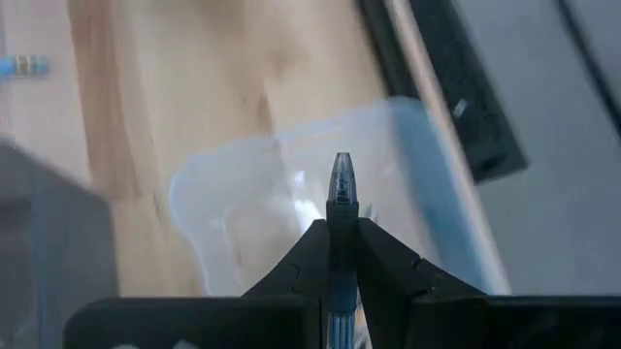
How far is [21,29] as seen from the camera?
0.809ft

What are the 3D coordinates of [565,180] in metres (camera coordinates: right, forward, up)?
(0.908, 1.123, -0.014)

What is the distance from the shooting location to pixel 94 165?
231 millimetres

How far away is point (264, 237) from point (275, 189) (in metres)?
0.04

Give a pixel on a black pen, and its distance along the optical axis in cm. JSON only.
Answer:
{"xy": [341, 184], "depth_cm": 10.2}

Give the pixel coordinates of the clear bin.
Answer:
[291,209]

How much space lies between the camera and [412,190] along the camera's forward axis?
9.97 inches

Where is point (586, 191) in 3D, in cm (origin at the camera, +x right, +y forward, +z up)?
(98.4, 112.3, -5.2)

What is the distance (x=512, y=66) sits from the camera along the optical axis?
1.22 metres

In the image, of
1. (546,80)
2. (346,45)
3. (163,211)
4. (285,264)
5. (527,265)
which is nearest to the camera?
(285,264)

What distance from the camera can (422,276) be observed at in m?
0.07

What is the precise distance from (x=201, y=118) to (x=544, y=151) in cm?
129.4

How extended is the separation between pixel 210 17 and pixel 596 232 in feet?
4.55

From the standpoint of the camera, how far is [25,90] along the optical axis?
23.7 cm

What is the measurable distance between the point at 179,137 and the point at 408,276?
220mm

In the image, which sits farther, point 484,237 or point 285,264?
point 484,237

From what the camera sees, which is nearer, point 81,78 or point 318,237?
point 318,237

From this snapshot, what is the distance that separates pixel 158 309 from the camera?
3.6 centimetres

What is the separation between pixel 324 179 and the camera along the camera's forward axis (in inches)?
9.76
